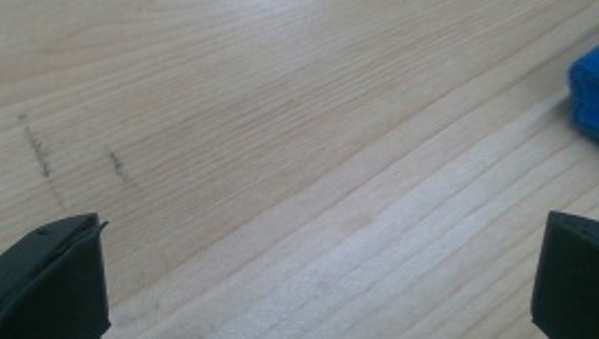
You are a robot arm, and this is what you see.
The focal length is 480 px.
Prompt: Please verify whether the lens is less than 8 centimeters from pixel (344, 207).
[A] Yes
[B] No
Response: B

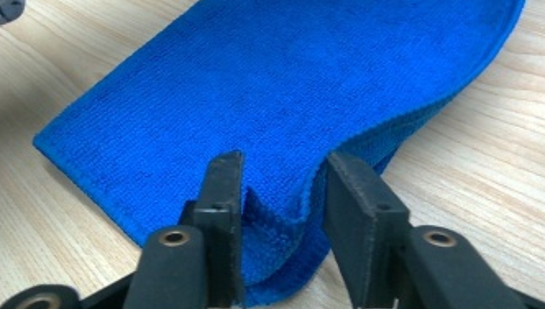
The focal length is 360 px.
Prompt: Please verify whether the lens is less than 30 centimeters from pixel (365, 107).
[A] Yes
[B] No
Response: A

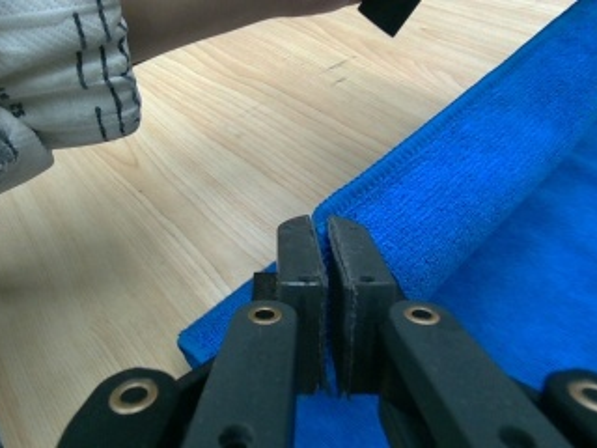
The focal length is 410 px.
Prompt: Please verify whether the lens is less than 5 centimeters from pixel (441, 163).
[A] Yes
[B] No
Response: B

